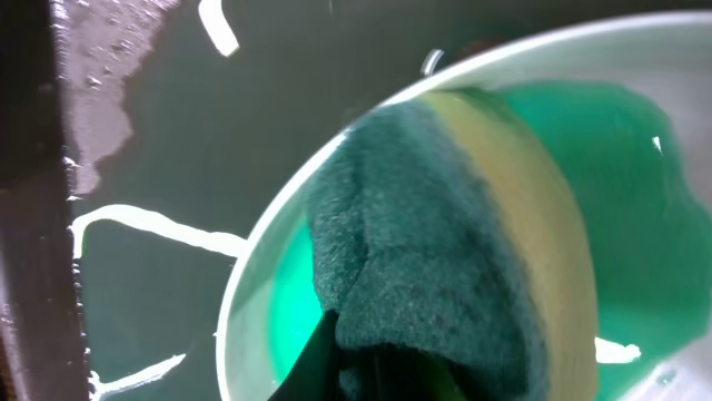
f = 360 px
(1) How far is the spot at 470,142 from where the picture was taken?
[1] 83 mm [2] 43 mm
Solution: [1]
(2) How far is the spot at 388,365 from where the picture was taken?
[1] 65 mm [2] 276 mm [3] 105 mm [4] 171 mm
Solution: [1]
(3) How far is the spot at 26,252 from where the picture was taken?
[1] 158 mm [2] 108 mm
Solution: [2]
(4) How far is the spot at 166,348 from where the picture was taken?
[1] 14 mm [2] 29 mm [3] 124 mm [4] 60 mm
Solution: [3]
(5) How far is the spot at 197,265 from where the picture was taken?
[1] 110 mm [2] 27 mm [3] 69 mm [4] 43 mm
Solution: [1]
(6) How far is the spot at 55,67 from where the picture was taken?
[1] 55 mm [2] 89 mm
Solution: [2]
